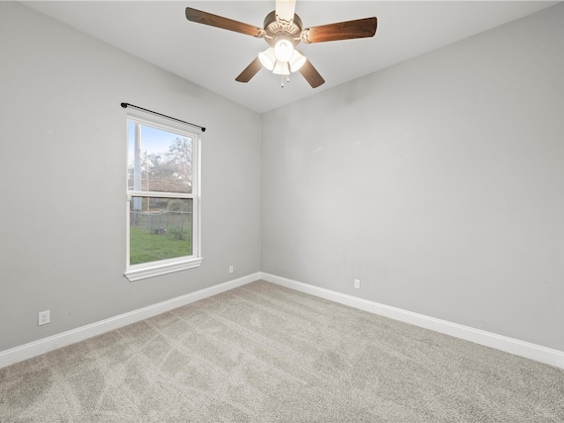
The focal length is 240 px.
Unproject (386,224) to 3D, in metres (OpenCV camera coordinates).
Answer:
(1.26, 0.15, 2.83)

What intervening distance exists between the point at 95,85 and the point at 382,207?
3323 millimetres

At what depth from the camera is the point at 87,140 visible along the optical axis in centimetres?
239

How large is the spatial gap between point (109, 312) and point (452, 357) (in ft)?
10.9

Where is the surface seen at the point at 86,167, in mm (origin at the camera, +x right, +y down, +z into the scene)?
(-1897, -426, 2392)

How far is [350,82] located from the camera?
10.3 feet

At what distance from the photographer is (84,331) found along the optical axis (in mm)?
2362

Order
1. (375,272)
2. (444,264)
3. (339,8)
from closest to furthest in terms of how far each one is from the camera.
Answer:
(339,8), (444,264), (375,272)

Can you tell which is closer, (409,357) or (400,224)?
(409,357)

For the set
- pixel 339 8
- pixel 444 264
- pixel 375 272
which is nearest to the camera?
pixel 339 8

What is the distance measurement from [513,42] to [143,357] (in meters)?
4.24

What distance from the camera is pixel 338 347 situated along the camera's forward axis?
2.21 meters

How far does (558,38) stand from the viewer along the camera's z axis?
188cm

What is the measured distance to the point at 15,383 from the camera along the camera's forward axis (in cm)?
178

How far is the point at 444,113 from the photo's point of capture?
7.96 feet

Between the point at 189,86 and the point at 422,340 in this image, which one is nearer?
the point at 422,340

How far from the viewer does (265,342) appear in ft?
7.53

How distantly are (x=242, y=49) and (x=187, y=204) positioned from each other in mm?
2025

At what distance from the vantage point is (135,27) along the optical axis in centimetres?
229

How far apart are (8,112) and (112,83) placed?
0.89 m

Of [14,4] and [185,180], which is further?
[185,180]

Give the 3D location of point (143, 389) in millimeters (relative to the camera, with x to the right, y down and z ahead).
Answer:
(-968, 1251, 1708)

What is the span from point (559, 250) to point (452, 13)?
2.18 metres
